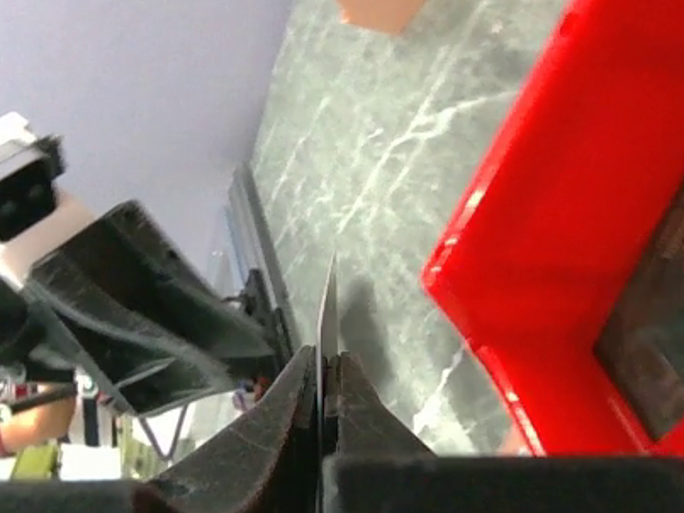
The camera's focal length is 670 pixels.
1. Tell me the distance from the camera to point (494, 34).
around 366mm
2. Taking depth into account, what's the distance between point (287, 299) and point (494, 34)?
around 356mm
3. For this image, determine the depth of point (459, 97).
around 394mm
4. Okay, point (21, 286) versus point (269, 162): which one's closer to the camera?
point (21, 286)
